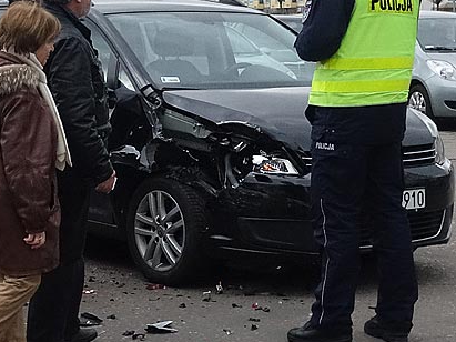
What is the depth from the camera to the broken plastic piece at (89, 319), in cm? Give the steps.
Opposite edges: (79, 321), (102, 319)
True size across the view ≈ 11.8 cm
Size in pixels = √((102 - 79)² + (321 - 319)²) = 23 px
Focal length ≈ 1110 px
Distance from the camera = focal length · true size / size in pixels = 1110 · 11.8 / 23 = 569.5 cm
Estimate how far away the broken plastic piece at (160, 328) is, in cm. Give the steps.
Opposite edges: (144, 330), (175, 328)
True size across the view ≈ 15.6 cm
Size in pixels = √((175 - 144)² + (330 - 328)²) = 31 px
Distance from the camera = focal length · true size / size in pixels = 1110 · 15.6 / 31 = 558.6 cm
